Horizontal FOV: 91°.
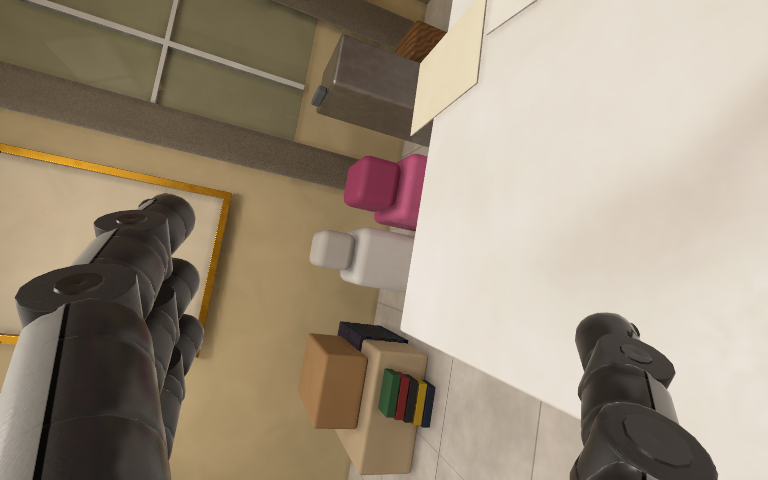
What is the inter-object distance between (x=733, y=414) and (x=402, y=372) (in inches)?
77.63

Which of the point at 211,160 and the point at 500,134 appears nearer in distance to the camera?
the point at 500,134

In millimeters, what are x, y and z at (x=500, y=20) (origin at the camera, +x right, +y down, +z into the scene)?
(201, -379, 654)

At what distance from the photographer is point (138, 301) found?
7.3 cm

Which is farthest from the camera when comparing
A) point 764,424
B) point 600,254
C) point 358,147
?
point 358,147

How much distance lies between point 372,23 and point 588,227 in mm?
3127

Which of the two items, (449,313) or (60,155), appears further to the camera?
(60,155)

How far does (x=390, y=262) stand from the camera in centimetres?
223.3

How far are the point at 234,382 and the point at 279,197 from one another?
1.384 metres

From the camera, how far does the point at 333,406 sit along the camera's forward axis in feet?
6.929

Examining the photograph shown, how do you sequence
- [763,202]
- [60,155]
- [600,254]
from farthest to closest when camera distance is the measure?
[60,155] > [600,254] > [763,202]

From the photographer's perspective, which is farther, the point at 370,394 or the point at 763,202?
the point at 370,394

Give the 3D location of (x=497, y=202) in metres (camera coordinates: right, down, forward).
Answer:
(0.171, -0.057, 0.572)

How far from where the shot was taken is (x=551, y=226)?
463 millimetres

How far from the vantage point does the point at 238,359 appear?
2740 millimetres

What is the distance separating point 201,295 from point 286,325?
63.6 cm

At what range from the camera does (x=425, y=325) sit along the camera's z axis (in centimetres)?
70.6

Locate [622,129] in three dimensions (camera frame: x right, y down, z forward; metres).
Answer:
(0.249, -0.116, 0.396)

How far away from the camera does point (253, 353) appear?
9.113 feet

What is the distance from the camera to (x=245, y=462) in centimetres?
274.0

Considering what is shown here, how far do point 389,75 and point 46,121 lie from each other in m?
2.174

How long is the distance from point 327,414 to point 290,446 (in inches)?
40.76

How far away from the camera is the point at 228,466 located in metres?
2.700
